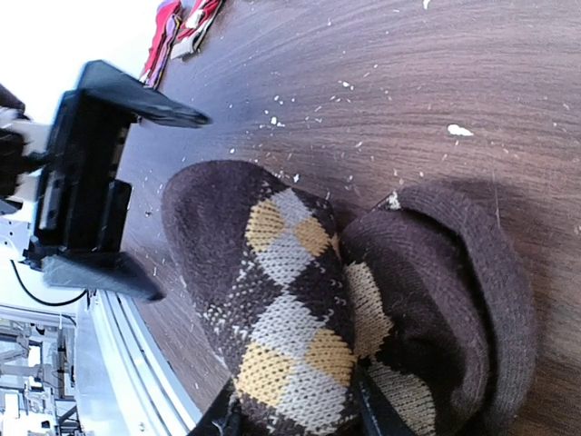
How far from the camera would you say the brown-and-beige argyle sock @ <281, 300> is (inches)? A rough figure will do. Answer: approx. 3 in
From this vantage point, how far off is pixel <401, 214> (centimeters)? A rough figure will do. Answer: approx. 9 cm
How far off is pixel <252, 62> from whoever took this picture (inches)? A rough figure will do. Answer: approx. 8 in
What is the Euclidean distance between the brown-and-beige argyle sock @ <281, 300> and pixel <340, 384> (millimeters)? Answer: approx. 25 mm
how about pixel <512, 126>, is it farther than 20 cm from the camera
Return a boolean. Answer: false
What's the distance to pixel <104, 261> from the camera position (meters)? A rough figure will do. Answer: approx. 0.17 m
